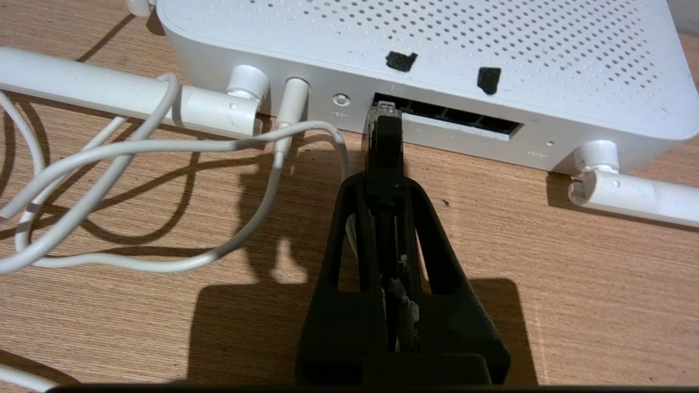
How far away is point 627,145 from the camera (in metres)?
0.12

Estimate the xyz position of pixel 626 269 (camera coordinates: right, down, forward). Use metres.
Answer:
(0.104, 0.026, 0.132)

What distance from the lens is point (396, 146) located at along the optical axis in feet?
0.37

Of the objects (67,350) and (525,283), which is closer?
(67,350)

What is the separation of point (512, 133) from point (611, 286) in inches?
2.63

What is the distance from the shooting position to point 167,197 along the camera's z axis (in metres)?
0.12

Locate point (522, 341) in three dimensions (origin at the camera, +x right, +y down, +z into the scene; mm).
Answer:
(57, 46, 117)

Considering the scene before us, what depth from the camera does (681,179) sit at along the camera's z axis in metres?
0.15

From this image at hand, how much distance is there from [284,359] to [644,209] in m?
0.13

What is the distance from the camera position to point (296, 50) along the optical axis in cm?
11.2

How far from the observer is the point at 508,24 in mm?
127

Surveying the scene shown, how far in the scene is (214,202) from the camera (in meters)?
0.12

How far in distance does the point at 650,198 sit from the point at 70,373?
7.41 inches

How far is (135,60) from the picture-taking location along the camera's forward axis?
0.14 meters

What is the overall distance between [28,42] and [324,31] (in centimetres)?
12.4

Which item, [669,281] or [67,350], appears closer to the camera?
[67,350]

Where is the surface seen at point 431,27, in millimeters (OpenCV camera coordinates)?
(28, -60, 122)

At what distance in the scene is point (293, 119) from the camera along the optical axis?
114mm

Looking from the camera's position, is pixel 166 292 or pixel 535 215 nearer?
pixel 166 292

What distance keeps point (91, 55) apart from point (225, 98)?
8.0cm
